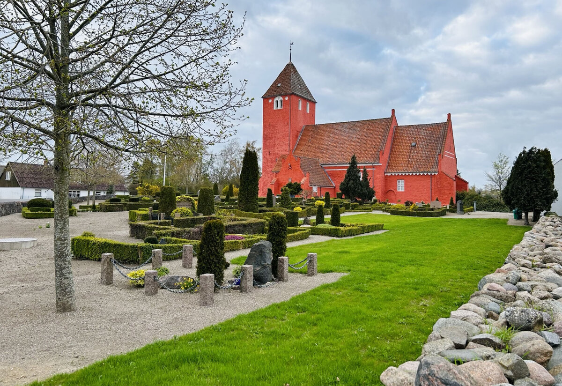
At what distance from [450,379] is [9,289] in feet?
26.3

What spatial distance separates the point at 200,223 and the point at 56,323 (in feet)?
37.6

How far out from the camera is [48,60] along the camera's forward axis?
5.00 m

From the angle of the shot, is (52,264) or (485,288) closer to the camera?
(485,288)

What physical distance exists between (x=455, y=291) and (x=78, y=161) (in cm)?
673

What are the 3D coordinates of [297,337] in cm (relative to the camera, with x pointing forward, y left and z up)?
(457, -21, -179)

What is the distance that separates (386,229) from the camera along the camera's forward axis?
1820 centimetres

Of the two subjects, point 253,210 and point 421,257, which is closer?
point 421,257

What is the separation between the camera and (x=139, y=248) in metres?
9.98

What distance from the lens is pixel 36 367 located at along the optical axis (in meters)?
3.82

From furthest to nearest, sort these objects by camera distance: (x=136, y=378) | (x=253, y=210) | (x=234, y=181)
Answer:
(x=234, y=181)
(x=253, y=210)
(x=136, y=378)

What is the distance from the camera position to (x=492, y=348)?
10.9ft

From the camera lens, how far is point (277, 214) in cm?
855

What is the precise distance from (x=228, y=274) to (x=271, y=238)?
1.31 metres

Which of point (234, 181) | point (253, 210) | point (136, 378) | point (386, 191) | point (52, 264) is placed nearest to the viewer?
point (136, 378)

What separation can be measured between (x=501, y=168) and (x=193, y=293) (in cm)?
4843

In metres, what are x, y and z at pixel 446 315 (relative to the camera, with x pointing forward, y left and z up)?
(5.35, -2.39, -1.76)

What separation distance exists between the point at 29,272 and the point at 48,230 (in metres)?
9.63

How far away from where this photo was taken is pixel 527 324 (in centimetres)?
378

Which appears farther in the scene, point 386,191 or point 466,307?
point 386,191

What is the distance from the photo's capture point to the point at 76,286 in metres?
7.35

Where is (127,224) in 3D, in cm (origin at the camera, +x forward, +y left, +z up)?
(2031, 843, -171)

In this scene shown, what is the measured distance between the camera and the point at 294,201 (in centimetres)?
3170
